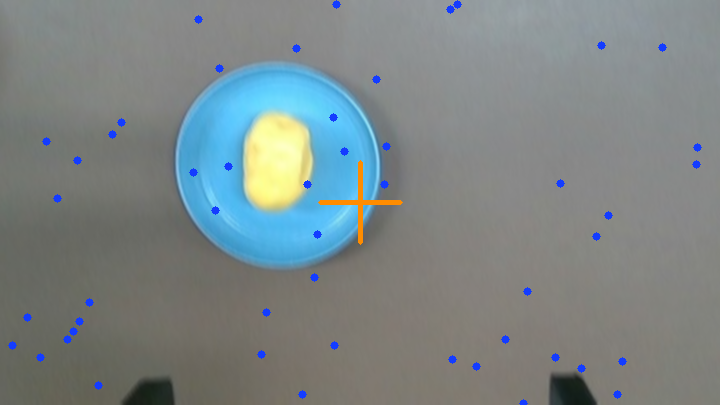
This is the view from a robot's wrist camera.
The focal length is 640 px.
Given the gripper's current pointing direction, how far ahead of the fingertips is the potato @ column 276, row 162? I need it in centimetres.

43.0 centimeters.

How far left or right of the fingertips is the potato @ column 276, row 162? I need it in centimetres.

10.4 centimeters left.

